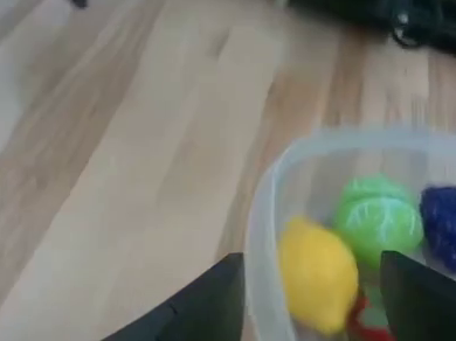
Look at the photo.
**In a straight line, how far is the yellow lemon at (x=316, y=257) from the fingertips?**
68 mm

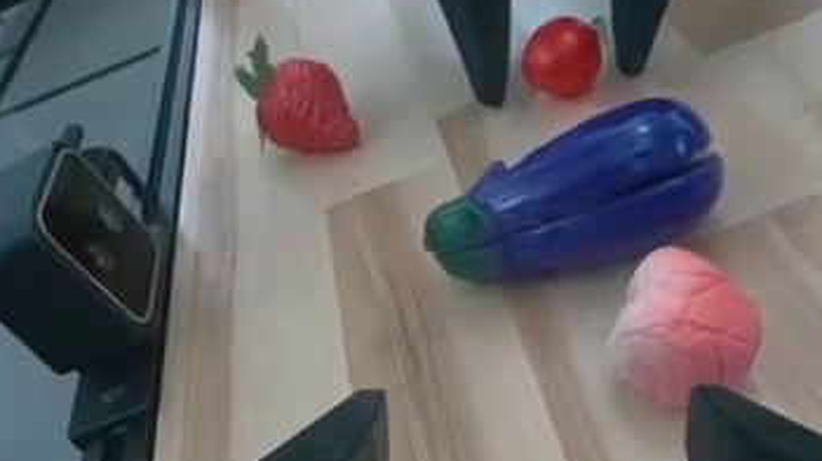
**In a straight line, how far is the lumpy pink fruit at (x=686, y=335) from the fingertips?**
46 mm

